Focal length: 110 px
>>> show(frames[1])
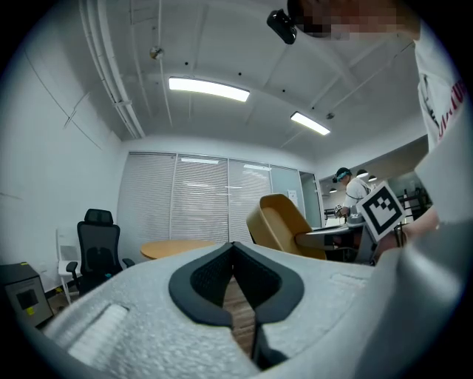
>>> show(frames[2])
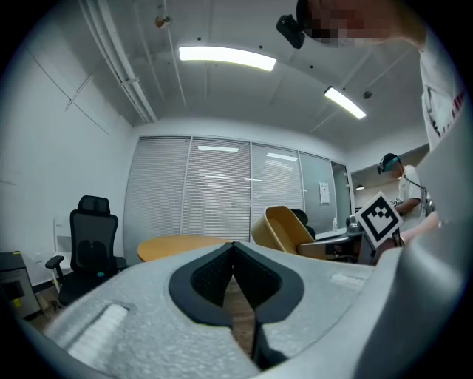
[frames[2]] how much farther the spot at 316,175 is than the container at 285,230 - 6.5 feet
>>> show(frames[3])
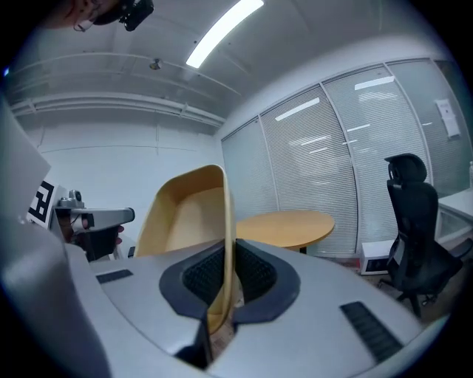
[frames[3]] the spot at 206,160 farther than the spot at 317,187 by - 3.8 feet
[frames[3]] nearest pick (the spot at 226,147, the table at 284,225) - the table at 284,225
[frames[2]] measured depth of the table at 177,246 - 3.2 feet
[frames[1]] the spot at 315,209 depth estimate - 11.0 feet
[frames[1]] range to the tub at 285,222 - 0.8 feet
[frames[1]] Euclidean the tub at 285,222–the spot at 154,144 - 8.9 feet
